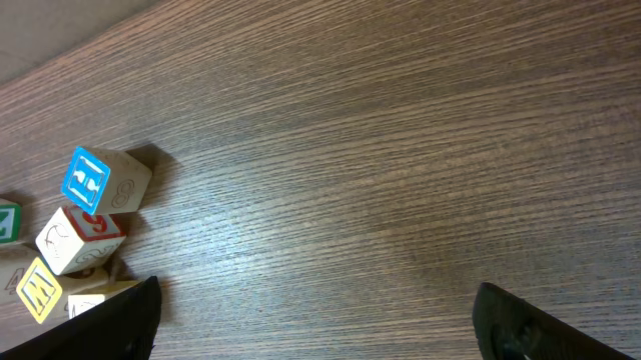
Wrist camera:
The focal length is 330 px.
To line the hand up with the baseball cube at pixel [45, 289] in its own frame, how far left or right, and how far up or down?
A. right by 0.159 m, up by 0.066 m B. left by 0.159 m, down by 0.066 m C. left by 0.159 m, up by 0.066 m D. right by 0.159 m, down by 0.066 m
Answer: B. left by 0.159 m, down by 0.066 m
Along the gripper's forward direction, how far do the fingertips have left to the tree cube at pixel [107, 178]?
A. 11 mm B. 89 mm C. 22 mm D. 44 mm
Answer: B. 89 mm
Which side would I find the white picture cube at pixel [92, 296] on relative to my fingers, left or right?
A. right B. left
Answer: B. left
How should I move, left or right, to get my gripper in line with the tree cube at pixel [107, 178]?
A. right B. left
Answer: B. left
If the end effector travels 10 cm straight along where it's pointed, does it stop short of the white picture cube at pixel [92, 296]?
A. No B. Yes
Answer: A. No
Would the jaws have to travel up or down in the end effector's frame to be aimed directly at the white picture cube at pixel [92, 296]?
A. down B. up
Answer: A. down
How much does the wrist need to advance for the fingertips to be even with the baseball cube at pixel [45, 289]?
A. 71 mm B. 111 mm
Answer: A. 71 mm
